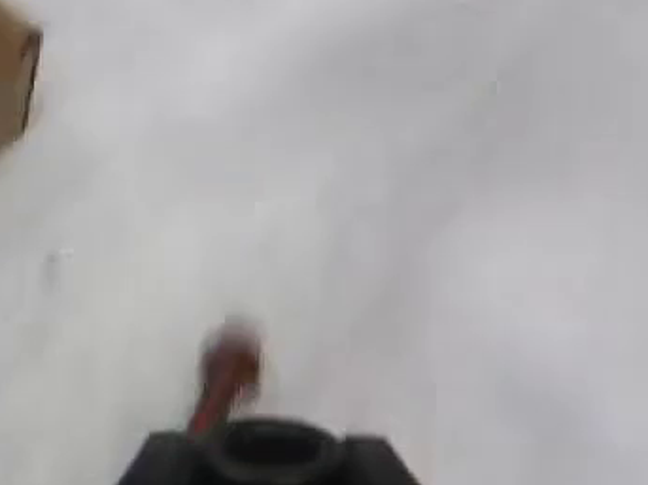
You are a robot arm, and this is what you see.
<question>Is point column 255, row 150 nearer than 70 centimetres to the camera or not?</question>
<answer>Yes.</answer>
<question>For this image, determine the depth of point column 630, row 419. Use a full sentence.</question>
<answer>Point column 630, row 419 is at a depth of 32.4 centimetres.</answer>
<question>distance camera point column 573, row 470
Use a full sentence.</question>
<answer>Seen from the camera, point column 573, row 470 lies at a depth of 30.2 centimetres.</answer>
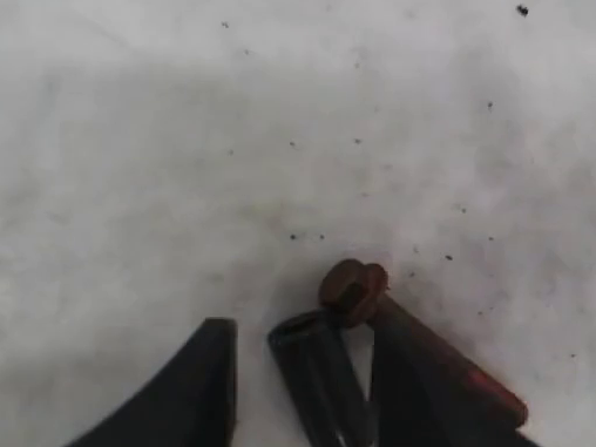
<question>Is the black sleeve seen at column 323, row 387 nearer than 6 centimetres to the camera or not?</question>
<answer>No.</answer>
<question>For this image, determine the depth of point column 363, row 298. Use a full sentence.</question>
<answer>Point column 363, row 298 is at a depth of 14.5 centimetres.</answer>
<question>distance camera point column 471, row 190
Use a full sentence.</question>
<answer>Seen from the camera, point column 471, row 190 lies at a depth of 17.4 centimetres.</answer>
